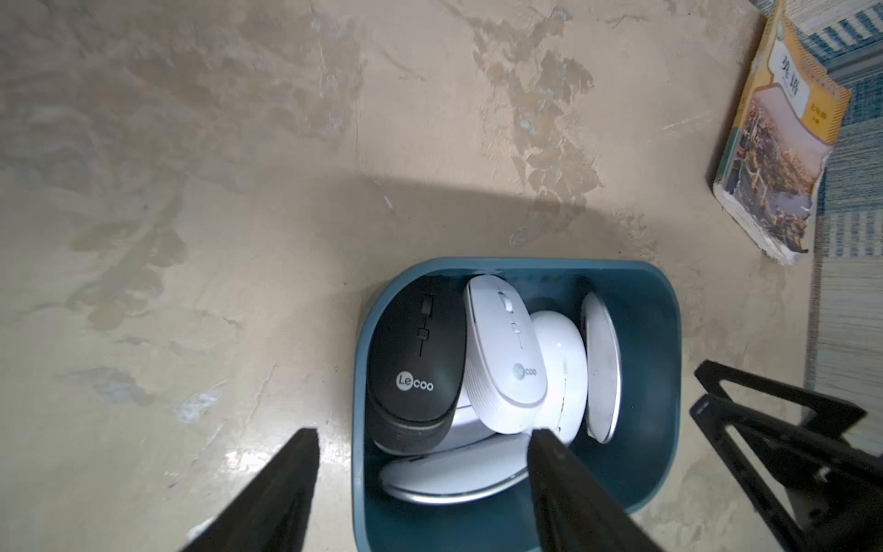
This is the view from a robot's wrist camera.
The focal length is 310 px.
The white mouse located at (504, 374) and the black mouse located at (418, 340), which one is more close to the robot fingers? black mouse
